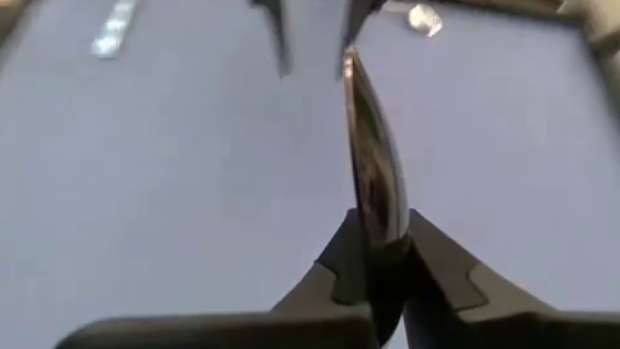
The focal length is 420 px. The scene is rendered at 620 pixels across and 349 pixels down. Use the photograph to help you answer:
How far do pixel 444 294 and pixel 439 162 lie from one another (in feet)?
1.27

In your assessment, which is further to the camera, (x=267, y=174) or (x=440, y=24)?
(x=440, y=24)

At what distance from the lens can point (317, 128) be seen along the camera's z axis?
43.1cm

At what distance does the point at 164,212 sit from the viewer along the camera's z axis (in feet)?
1.20

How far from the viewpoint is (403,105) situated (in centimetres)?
46.5

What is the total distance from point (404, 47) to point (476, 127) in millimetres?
137

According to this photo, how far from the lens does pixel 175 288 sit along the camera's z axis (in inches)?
13.23

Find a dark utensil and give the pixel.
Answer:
[368,162]

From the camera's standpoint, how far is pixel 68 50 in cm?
43.9

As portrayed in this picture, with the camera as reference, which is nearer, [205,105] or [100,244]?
[100,244]

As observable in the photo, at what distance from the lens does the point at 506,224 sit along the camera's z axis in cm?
40.5

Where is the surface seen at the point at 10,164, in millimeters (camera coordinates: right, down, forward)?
(-252, -9, 370)

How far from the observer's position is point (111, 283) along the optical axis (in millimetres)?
333

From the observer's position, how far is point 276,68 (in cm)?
46.6

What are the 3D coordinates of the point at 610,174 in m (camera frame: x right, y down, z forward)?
(0.350, 0.000, 0.457)

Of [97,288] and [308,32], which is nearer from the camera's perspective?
[97,288]

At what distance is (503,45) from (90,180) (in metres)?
0.52

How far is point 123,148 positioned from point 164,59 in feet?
0.38
